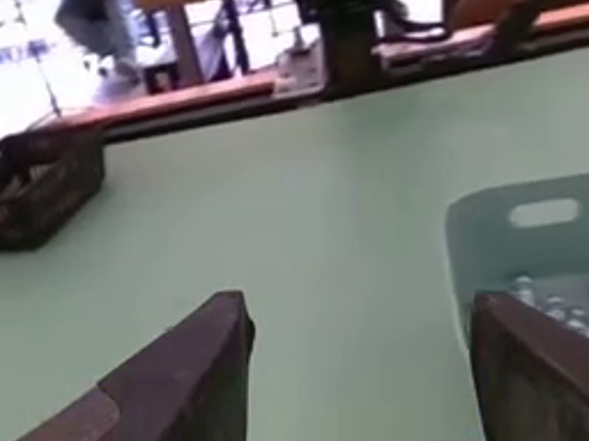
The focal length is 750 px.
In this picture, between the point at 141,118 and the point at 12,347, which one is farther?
the point at 141,118

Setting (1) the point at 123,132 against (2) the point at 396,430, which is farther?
(1) the point at 123,132

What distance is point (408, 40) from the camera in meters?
0.77

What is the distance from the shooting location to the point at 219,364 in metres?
0.08

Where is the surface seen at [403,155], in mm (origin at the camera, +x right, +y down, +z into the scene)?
(88, -53, 602)

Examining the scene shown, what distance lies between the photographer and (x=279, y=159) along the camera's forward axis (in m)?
0.65

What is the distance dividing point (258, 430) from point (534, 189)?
18.7 centimetres

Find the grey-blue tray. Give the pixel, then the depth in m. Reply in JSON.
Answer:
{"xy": [514, 228], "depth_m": 0.399}

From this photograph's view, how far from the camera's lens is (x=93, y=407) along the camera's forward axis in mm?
71

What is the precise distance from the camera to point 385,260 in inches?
18.15

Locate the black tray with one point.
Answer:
(19, 180)

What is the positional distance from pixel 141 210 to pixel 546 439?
559 millimetres

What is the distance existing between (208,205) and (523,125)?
0.26 m

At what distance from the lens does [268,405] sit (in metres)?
0.36

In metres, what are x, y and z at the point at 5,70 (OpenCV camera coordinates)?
(-1.382, -0.721, 3.523)

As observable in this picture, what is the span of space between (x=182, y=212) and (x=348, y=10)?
27.5cm

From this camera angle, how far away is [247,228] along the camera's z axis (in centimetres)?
54.4

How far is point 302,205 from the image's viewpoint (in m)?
0.56

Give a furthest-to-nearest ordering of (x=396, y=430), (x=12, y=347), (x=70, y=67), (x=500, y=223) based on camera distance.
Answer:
(x=70, y=67)
(x=12, y=347)
(x=500, y=223)
(x=396, y=430)
